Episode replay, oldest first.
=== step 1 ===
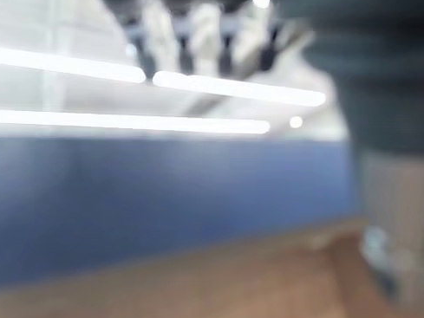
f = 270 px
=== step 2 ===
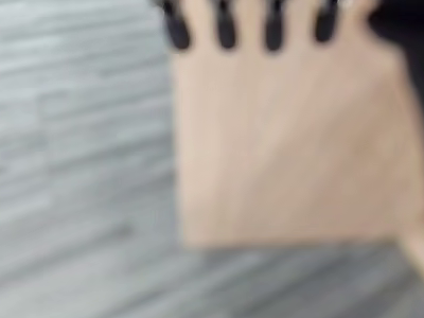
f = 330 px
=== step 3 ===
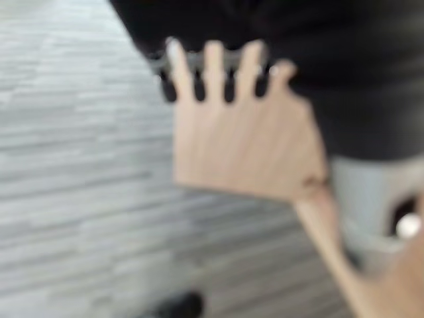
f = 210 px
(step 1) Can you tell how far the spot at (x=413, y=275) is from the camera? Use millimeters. About 108 mm.
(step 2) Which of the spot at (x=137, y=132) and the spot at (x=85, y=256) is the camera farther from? The spot at (x=137, y=132) is further away.
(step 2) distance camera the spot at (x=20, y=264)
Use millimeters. Approximately 487 mm.
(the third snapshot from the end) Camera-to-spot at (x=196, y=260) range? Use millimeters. Somewhere near 128 mm.
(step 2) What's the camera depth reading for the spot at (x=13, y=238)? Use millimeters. The camera is 510 mm from the spot at (x=13, y=238).
